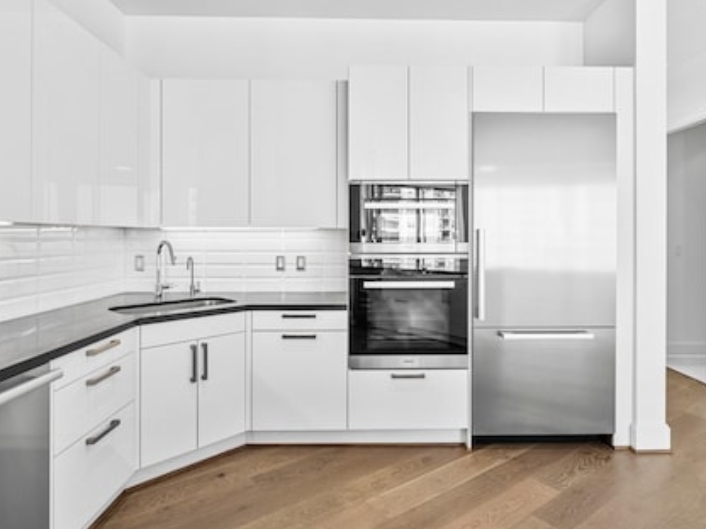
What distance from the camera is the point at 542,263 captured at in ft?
9.73

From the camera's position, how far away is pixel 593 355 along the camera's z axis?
9.84 feet

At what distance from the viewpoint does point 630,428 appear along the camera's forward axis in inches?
119

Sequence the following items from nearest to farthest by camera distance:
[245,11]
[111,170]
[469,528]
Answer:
[469,528] → [111,170] → [245,11]

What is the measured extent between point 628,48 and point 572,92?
45 cm

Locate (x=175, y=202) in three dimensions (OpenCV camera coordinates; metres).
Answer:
(-1.07, -0.38, 3.23)

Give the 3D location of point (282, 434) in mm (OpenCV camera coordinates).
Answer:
(-406, 991, 3150)

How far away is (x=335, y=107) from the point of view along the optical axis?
10.5ft

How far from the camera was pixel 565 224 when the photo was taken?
9.64ft

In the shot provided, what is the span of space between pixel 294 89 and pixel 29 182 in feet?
5.39

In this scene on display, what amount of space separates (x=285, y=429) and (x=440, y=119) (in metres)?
1.98

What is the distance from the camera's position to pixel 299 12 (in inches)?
136

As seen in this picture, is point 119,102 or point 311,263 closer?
point 119,102

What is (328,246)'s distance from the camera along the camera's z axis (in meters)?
3.57

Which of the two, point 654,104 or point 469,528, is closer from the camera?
point 469,528

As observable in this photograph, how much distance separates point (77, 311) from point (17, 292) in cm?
31

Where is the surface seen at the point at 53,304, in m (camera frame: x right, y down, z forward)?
(-1.53, 0.20, 2.78)

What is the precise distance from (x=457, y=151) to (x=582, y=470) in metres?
1.83

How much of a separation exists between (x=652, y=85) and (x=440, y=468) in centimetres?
243

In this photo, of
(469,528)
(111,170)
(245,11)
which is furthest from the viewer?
(245,11)

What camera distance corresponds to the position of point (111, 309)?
2817mm

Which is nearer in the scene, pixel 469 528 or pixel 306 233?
pixel 469 528

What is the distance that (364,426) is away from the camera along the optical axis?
308 centimetres
